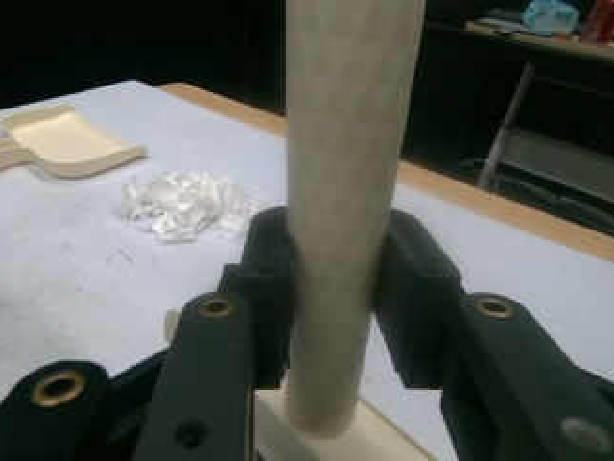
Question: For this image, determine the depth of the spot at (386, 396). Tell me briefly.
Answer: It's about 0.262 m away.

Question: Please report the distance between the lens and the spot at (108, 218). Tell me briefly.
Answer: Maybe 0.382 m.

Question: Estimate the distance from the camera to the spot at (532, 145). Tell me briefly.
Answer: 1.572 m or so.

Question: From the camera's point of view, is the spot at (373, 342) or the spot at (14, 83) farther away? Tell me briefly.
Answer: The spot at (14, 83).

